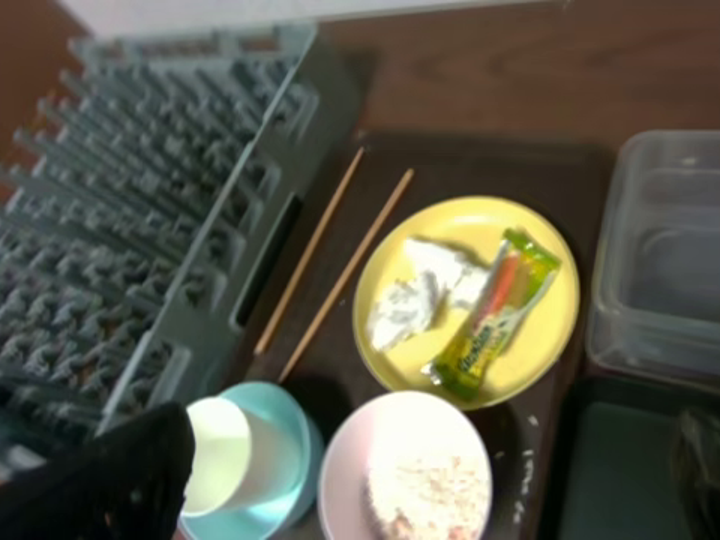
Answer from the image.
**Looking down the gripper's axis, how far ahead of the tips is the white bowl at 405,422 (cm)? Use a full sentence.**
In the gripper's forward direction, the gap from the tips to the white bowl at 405,422 measures 20.0 cm.

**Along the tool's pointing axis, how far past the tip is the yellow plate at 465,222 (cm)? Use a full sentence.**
The along-axis distance from the fingertips to the yellow plate at 465,222 works out to 34.6 cm.

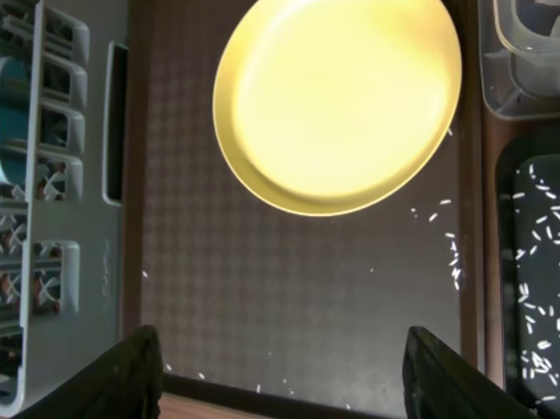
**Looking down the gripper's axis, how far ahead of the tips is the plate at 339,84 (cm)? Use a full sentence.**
In the gripper's forward direction, the gap from the tips to the plate at 339,84 measures 26.0 cm.

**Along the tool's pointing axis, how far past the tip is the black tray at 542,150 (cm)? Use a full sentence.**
The along-axis distance from the fingertips to the black tray at 542,150 works out to 18.1 cm.

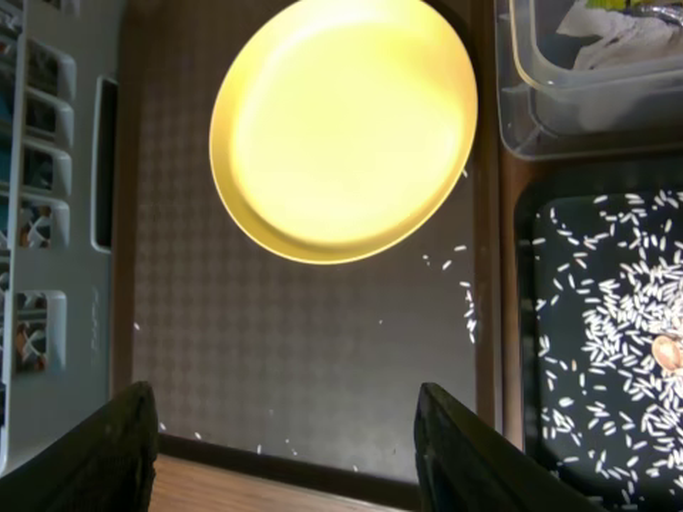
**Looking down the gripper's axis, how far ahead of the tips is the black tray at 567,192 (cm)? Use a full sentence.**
In the gripper's forward direction, the gap from the tips to the black tray at 567,192 measures 17.9 cm.

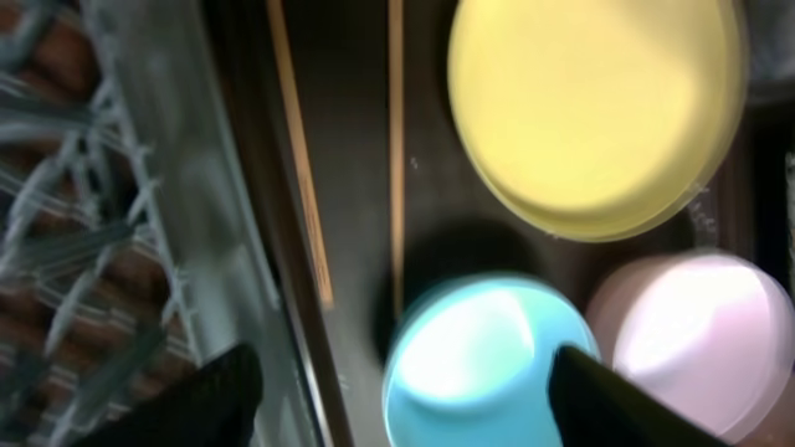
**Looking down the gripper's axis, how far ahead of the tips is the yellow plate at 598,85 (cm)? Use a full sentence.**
In the gripper's forward direction, the gap from the tips to the yellow plate at 598,85 measures 19.1 cm.

